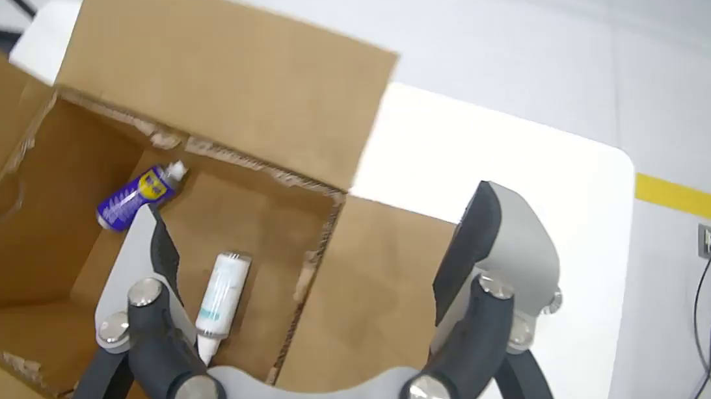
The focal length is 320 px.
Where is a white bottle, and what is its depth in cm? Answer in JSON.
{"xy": [226, 294], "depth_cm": 34.8}
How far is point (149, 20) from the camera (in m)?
0.275
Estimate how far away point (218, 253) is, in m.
0.392
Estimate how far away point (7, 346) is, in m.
0.255
